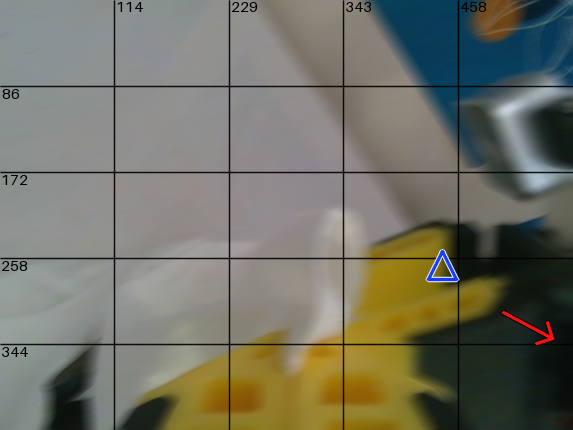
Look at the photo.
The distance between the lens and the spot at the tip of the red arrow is 4.5 inches.
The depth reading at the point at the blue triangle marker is 7.2 inches.
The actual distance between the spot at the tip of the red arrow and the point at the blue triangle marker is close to 2.7 inches.
